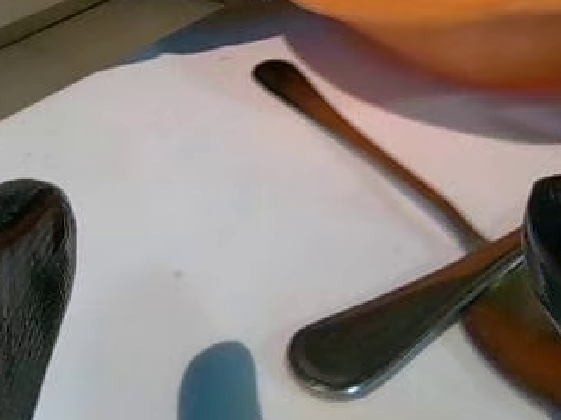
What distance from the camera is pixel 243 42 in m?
0.30

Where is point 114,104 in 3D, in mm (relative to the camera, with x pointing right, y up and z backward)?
(-64, 41, -267)

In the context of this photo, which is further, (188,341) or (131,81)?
(131,81)

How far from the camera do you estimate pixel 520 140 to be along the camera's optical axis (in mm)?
239

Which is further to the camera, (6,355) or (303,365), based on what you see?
(303,365)

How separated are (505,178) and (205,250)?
0.10 meters

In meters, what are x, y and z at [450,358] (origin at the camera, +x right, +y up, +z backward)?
(0.040, -0.035, -0.170)

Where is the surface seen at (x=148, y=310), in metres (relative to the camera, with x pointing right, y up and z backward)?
(-0.035, -0.026, -0.185)

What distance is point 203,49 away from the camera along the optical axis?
0.30 m

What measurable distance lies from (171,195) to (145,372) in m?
0.07

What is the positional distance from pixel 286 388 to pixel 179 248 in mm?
56

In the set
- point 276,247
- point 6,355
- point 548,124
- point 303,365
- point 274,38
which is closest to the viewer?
point 6,355

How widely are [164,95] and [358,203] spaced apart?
9.8 cm

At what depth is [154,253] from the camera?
201 millimetres

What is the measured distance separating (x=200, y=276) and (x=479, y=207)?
85mm

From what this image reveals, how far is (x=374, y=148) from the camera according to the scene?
236 millimetres

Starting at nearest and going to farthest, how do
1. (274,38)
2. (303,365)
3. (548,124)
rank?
(303,365) < (548,124) < (274,38)

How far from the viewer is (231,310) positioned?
0.604ft

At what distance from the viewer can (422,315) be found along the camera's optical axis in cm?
17.4

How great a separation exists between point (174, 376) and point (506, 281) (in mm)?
86

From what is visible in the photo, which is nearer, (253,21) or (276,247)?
(276,247)

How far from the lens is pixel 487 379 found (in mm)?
166

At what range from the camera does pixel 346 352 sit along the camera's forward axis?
0.17 meters
